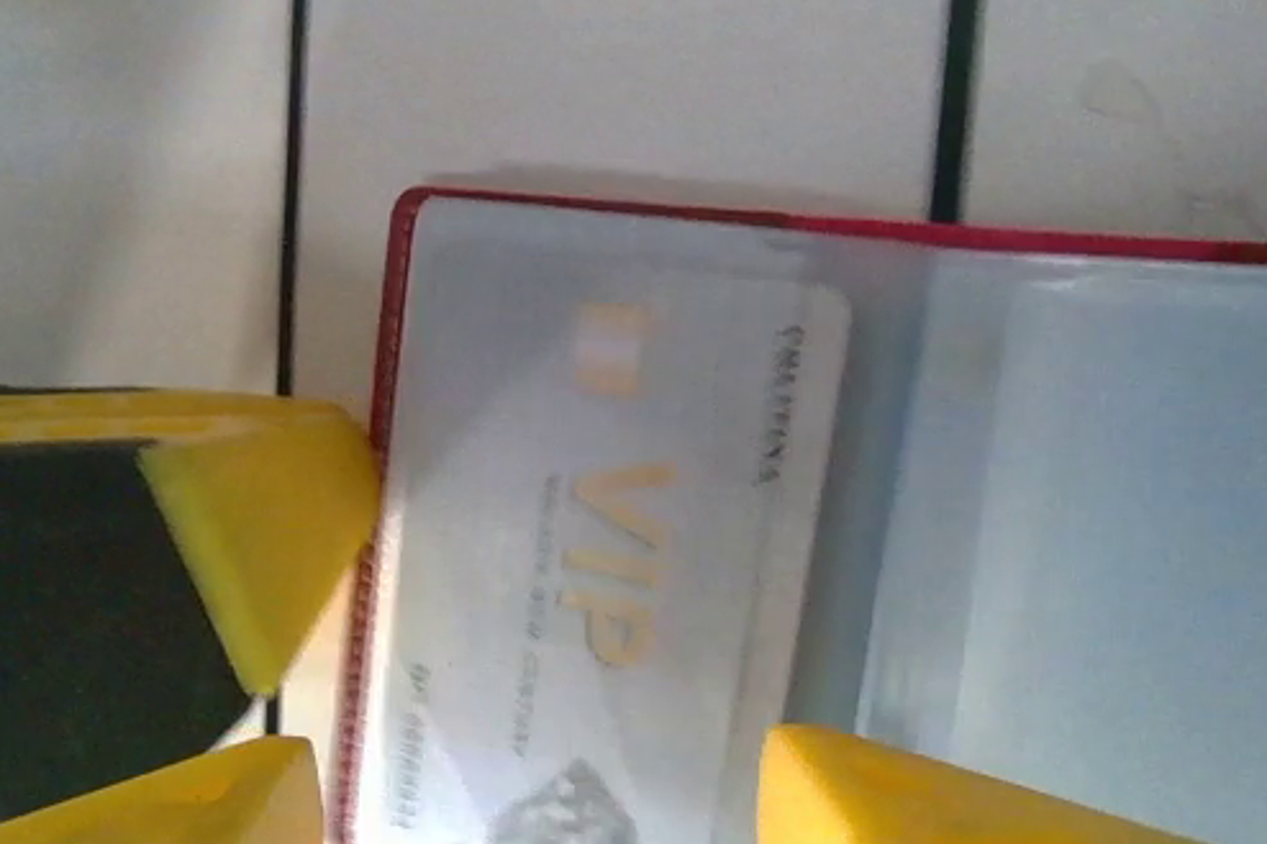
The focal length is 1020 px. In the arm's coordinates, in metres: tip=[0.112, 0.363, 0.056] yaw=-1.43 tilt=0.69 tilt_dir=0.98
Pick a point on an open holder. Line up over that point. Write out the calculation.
Open holder: at (1129, 560)
Spot straight below the gripper: (689, 686)
Offset right in the picture: about 0.046 m
Offset up in the picture: about 0.019 m
Picture right, in the arm's axes = (cos(yaw), sin(yaw)) = (cos(-1.43), sin(-1.43)) = (0.140, -0.990)
Picture up, in the arm's axes = (-sin(yaw), cos(yaw)) = (0.990, 0.140)
Move = offset right * picture right + offset up * picture up = 0.046 * (0.140, -0.990) + 0.019 * (0.990, 0.140) = (0.025, -0.043) m
Target = tip + move = (0.112, 0.363) + (0.025, -0.043) = (0.137, 0.320) m
Distance to move = sqrt(0.025^2 + (-0.043)^2) = 0.050 m
Lined up already (within 0.02 m)? 0.050 >= 0.02, so no
